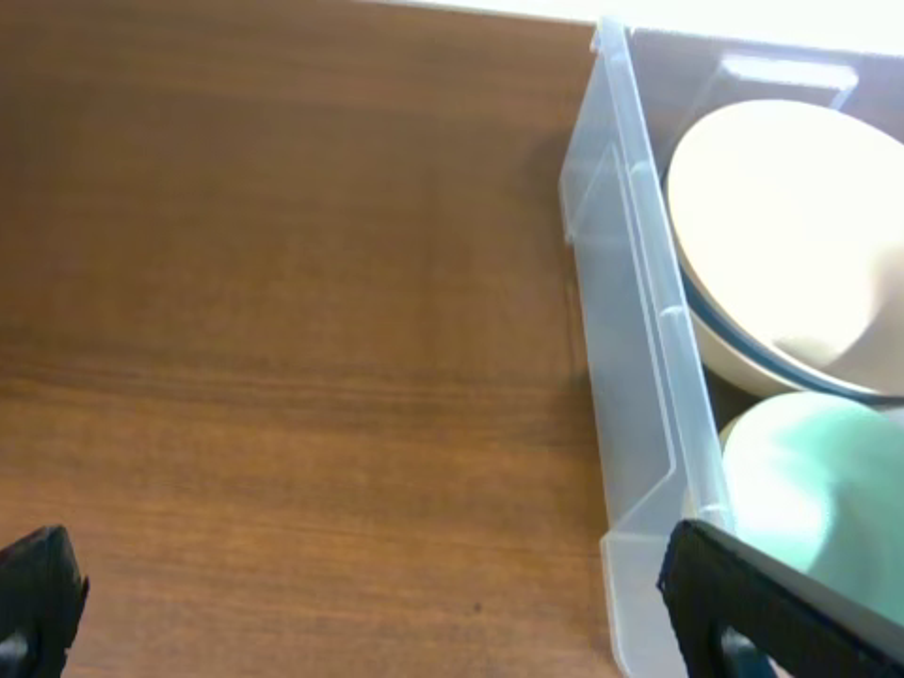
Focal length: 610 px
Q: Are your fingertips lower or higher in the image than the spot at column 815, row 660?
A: higher
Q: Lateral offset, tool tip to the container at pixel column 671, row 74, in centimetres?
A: 18.7 centimetres right
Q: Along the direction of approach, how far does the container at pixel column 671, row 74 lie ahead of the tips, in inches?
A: about 13.9 inches
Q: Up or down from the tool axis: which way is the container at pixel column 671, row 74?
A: up
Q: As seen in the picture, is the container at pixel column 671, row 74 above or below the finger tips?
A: above
